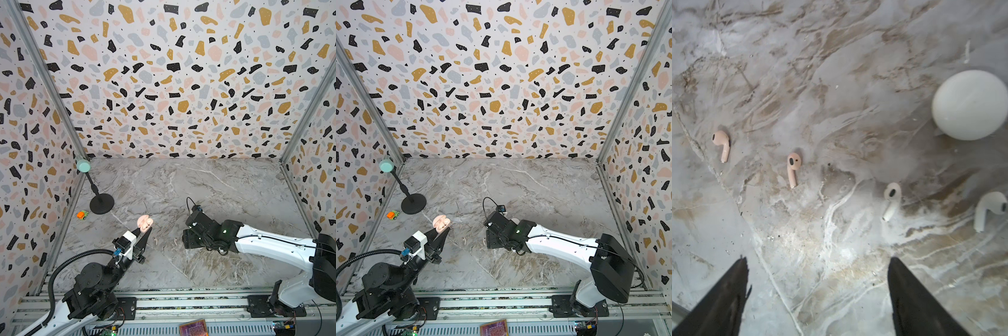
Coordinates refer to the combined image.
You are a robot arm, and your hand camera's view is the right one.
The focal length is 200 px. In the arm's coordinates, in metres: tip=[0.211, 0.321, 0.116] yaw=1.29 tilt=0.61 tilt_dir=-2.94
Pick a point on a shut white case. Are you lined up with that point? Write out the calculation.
Shut white case: pixel (970, 104)
Going straight down, the gripper lands at: (848, 218)
Error right in the image ≈ 0.094 m
Error up in the image ≈ 0.089 m
Image right, in the arm's axes = (cos(yaw), sin(yaw)) = (cos(1.29), sin(1.29)) = (0.277, 0.961)
Image up, in the arm's axes = (-sin(yaw), cos(yaw)) = (-0.961, 0.277)
Move = error right × image right + error up × image up = 0.094 × (0.277, 0.961) + 0.089 × (-0.961, 0.277) = (-0.059, 0.115) m
Goal = tip + move = (0.211, 0.321) + (-0.059, 0.115) = (0.152, 0.436) m
Distance to move = √((-0.059)² + 0.115²) = 0.129 m
Lined up (within 0.02 m)? 0.129 ≥ 0.02, so no
